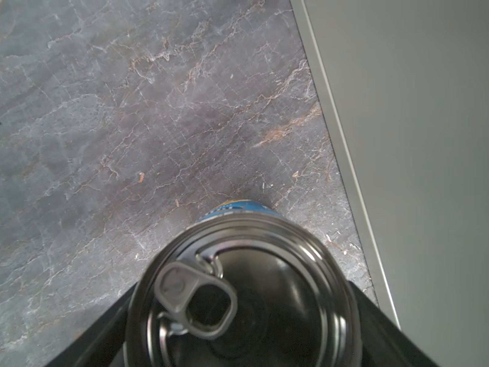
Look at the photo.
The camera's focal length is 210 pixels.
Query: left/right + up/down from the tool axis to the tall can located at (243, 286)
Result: right 0.1 cm, up 1.7 cm
